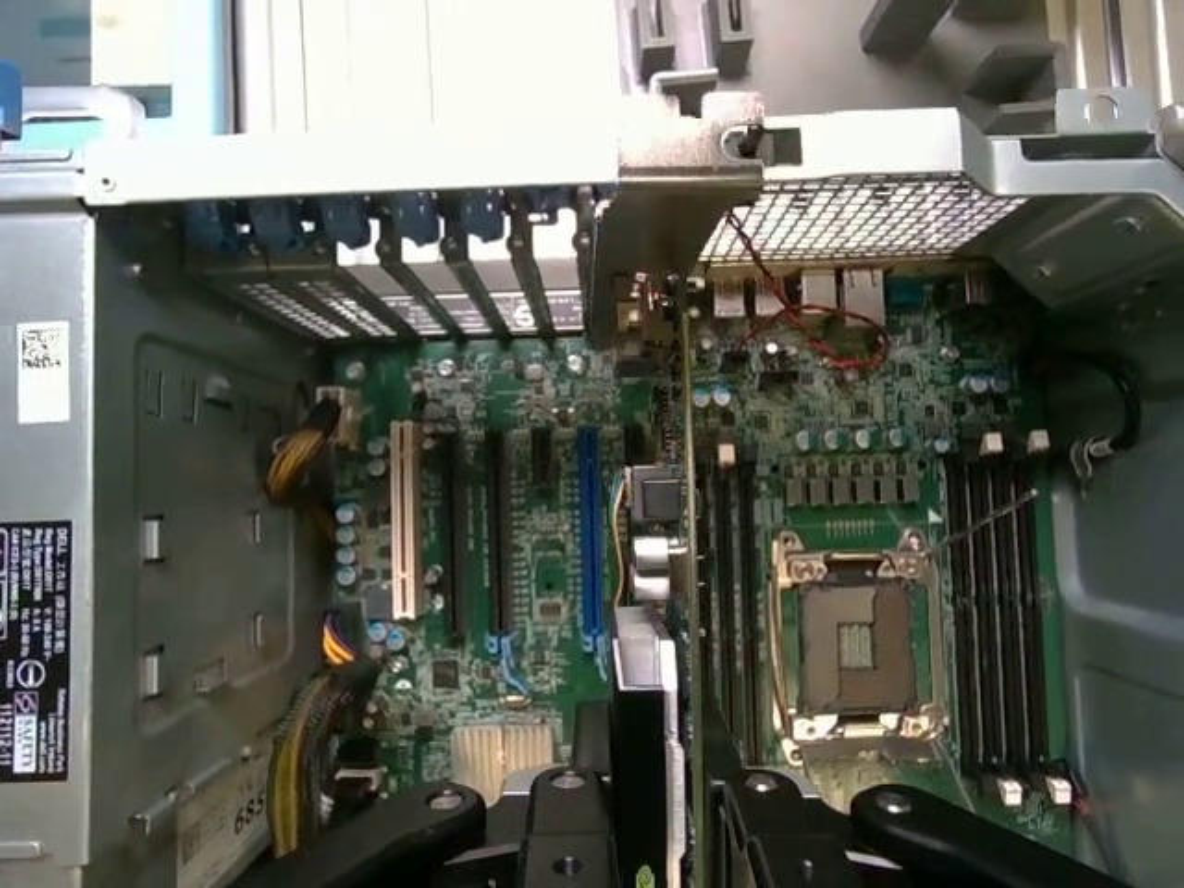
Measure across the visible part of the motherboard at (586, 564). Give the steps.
Physical span: about 31.8 cm
Edges: (334, 569), (1052, 557)
Apparent span = sqrt((1052 - 334)^2 + (569 - 557)^2) = 718 px
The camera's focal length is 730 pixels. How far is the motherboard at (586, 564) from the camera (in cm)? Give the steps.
Depth = focal length * physical span / apparent span = 730 * 31.8 / 718 = 32.3 cm
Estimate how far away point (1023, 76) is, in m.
0.322
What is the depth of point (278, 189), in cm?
18.3
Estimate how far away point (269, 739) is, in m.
0.277
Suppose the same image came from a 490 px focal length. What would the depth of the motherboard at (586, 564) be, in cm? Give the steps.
Depth = focal length * physical span / apparent span = 490 * 31.8 / 718 = 21.7 cm
